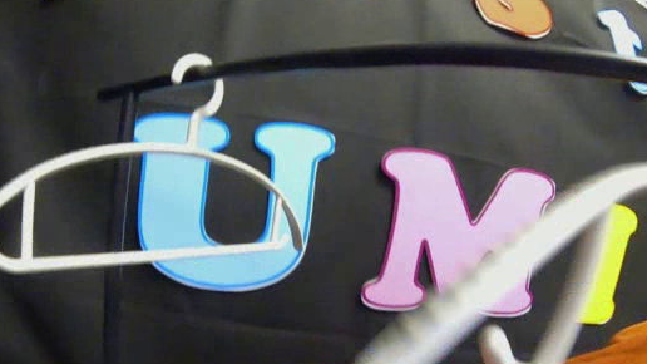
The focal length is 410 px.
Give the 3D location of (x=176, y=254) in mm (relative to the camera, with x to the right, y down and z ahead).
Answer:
(-120, 66, 307)

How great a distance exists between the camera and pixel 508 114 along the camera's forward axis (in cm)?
70.5

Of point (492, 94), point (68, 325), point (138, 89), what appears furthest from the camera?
point (492, 94)

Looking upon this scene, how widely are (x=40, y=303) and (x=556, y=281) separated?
3.220ft

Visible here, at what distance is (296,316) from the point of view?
0.61 m

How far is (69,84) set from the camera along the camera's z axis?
0.60 meters

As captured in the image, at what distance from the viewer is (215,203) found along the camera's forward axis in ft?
2.01

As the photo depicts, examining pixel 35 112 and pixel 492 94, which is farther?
pixel 492 94

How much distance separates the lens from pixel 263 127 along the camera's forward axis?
0.63m

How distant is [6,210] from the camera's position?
0.56 meters

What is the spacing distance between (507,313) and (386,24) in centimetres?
62.8

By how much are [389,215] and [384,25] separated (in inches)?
15.35

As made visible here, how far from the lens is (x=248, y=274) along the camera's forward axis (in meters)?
0.60

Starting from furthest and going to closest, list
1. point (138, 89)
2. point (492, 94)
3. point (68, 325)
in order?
point (492, 94), point (68, 325), point (138, 89)

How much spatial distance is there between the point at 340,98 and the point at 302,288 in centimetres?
35.9

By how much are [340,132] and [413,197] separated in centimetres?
17.0

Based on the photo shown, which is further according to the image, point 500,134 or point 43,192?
point 500,134

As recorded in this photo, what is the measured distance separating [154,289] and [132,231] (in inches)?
4.62

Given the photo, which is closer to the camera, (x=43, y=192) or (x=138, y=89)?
(x=138, y=89)

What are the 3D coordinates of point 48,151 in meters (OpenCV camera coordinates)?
(-0.471, -0.078, 0.580)

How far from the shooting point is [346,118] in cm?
66.2

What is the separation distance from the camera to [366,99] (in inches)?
26.42

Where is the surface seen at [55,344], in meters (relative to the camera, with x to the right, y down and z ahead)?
(-0.495, 0.341, 0.570)
